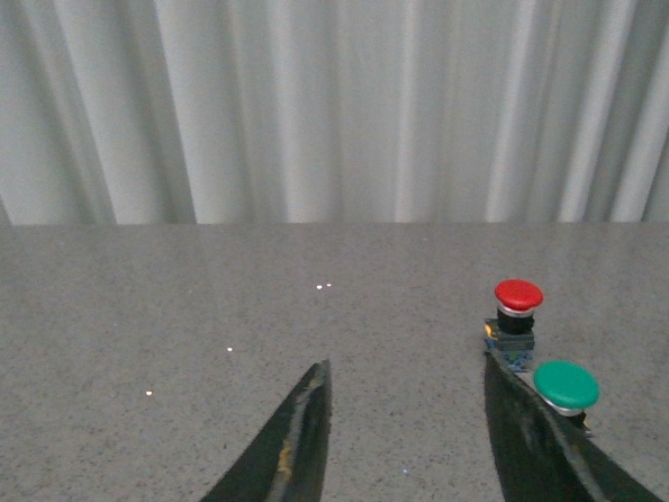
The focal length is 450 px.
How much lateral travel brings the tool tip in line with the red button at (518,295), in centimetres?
Right 11.9 centimetres
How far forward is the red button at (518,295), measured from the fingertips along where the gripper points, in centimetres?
22.5 centimetres
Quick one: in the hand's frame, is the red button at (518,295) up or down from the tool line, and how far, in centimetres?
Down 12.3 centimetres
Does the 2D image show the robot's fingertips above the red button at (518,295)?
No
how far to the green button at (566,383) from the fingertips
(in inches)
8.4 inches
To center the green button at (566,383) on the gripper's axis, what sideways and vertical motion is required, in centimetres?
Right 11.8 centimetres, then down 12.4 centimetres
